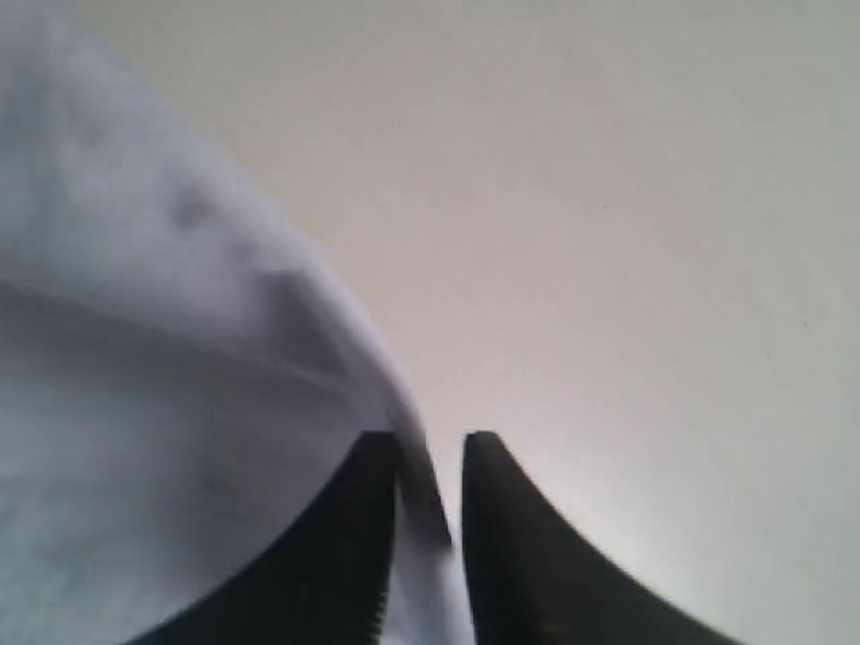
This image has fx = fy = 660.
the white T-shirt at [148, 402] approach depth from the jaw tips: 4.3 cm
